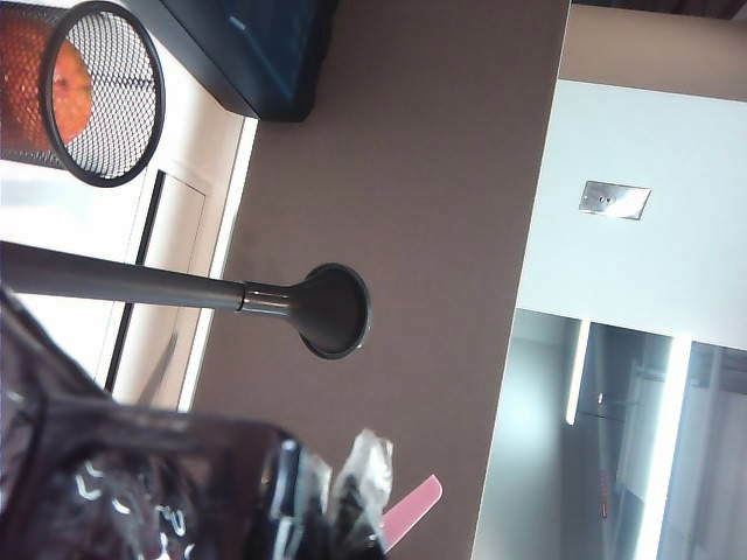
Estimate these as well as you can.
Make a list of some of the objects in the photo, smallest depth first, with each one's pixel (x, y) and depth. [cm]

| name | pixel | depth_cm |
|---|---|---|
| orange fruit | [23, 39] | 24.2 |
| black flared pole | [329, 309] | 28.4 |
| black mesh cup | [100, 110] | 30.1 |
| metal wall switch plate | [609, 200] | 199.2 |

